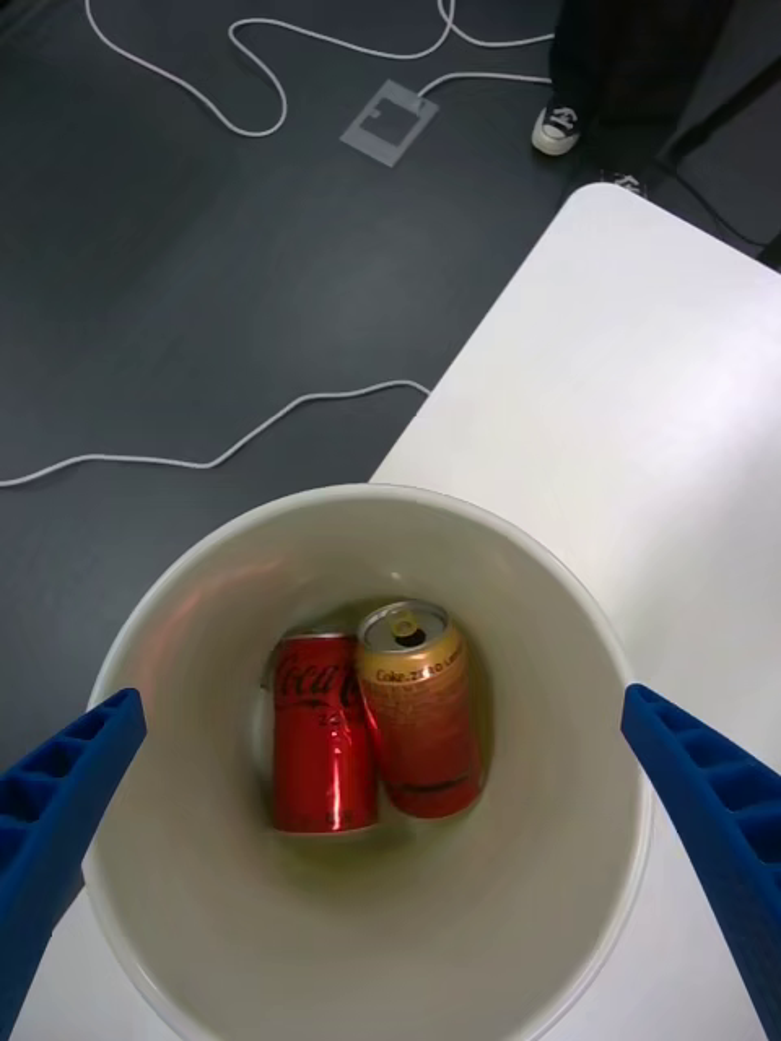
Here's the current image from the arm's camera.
i need the depth for the red can
a) 15 inches
b) 7 inches
-> a)
To grasp the red can, what opening width is needed?
a) 2 inches
b) 14 inches
c) 4 inches
d) 8 inches
-> a)
Whats the length of the red can
a) 19 inches
b) 5 inches
c) 39 inches
d) 9 inches
-> b)
